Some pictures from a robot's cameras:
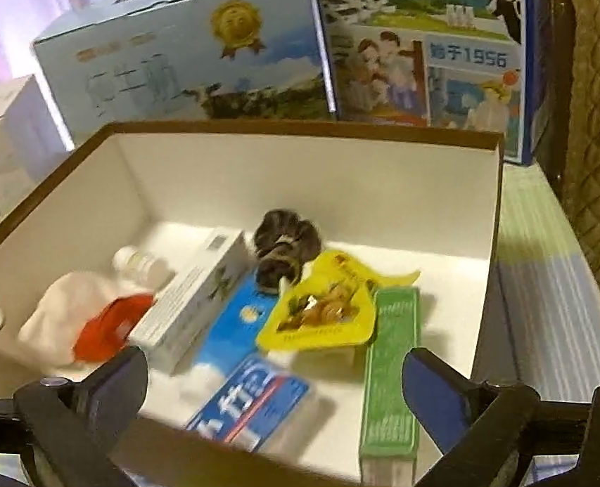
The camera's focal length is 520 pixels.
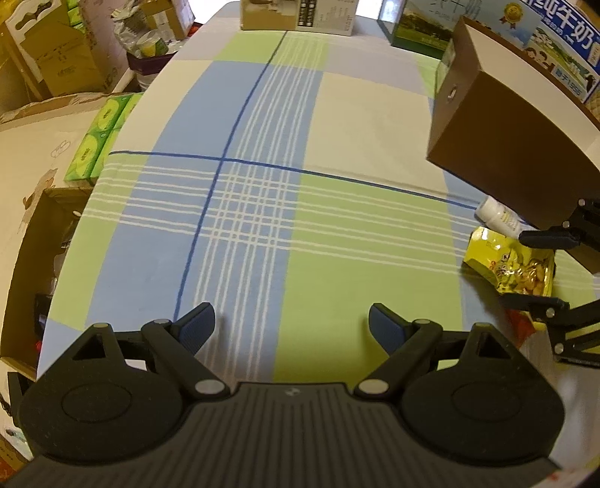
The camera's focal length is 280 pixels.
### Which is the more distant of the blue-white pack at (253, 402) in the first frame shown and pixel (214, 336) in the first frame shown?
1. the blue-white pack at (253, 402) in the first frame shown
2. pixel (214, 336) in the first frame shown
2

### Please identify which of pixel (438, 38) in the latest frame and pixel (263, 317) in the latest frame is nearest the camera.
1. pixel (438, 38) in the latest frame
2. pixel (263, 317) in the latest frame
2

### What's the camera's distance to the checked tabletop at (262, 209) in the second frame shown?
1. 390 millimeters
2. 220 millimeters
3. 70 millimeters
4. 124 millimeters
2

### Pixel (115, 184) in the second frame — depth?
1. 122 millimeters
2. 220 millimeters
2

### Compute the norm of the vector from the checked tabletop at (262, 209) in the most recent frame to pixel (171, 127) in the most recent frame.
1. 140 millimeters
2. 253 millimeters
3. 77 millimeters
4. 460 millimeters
1

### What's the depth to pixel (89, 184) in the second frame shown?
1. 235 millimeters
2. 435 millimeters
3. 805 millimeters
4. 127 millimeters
2

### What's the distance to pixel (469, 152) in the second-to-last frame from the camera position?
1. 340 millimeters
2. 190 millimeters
1

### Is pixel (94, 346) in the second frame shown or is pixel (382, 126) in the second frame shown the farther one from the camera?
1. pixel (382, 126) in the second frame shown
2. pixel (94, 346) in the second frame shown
1

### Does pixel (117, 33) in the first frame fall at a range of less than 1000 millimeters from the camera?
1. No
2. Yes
2

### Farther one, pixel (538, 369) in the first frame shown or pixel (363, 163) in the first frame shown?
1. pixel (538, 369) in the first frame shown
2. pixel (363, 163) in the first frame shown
2

